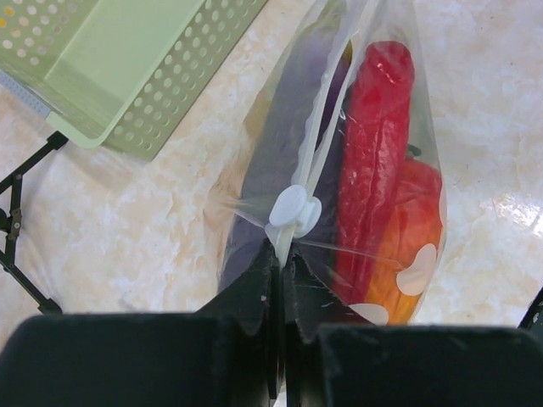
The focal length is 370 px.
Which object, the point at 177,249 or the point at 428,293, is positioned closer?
the point at 428,293

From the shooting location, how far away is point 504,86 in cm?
30.7

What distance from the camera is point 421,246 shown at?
16.2 centimetres

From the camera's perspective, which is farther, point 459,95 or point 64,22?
point 64,22

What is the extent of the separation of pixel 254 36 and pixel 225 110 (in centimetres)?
8.5

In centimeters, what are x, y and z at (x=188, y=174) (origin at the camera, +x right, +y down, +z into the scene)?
(-8.3, -2.9, 36.9)

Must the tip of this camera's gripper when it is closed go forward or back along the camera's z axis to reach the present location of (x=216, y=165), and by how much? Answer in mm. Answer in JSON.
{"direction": "forward", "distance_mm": 214}

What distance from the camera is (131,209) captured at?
1.244 feet

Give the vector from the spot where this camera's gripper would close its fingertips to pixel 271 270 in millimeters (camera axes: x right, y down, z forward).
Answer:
(-4, 0, -42)

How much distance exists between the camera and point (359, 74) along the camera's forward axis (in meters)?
0.162

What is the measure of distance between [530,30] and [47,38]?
0.493 metres

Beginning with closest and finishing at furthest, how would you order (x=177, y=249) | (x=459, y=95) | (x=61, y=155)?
(x=459, y=95), (x=177, y=249), (x=61, y=155)

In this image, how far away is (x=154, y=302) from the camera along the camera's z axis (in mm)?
354

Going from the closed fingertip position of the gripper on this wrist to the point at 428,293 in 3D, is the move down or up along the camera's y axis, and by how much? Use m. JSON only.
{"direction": "down", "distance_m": 0.054}

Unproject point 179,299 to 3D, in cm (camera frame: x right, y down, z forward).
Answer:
(-8.7, 9.1, 34.8)

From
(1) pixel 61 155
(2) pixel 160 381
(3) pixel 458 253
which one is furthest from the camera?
(1) pixel 61 155

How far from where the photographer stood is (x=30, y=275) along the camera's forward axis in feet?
1.301

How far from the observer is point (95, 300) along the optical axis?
371mm

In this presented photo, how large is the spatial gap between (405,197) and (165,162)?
281 mm

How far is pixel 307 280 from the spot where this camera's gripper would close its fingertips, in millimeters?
50

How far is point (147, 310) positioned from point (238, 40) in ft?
0.943

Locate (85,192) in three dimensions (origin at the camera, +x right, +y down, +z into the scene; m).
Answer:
(-0.200, -0.012, 0.397)

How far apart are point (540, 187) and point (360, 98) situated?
0.737 ft

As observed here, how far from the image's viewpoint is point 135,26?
0.419 meters

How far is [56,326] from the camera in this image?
34 millimetres

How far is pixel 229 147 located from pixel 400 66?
0.224 metres

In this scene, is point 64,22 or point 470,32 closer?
point 470,32
